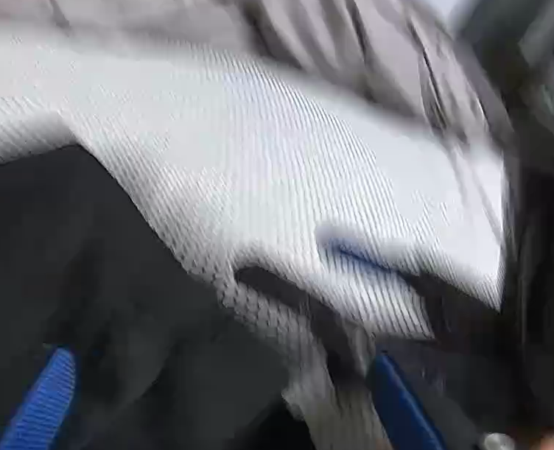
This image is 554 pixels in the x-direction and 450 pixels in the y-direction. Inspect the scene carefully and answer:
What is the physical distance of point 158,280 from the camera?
304 millimetres

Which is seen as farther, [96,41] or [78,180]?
[96,41]

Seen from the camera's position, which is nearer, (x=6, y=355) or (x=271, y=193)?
(x=6, y=355)

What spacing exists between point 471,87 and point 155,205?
2.320 ft

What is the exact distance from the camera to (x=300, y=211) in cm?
48.7

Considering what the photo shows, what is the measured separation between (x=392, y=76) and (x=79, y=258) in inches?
27.25

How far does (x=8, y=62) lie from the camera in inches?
17.07

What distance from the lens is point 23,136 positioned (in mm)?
364

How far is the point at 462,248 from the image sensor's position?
62.1cm

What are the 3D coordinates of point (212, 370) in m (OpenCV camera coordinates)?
(-0.039, 0.091, 0.274)

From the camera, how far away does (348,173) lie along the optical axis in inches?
23.68

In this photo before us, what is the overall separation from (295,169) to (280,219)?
0.11 m

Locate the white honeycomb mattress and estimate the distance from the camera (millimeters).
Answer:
(250, 157), 514 millimeters

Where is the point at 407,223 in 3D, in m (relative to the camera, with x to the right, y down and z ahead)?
(0.173, -0.003, 0.584)

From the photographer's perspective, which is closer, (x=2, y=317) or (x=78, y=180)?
(x=2, y=317)

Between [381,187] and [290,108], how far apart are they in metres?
0.18

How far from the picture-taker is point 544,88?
6.169 ft

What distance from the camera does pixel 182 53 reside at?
649mm
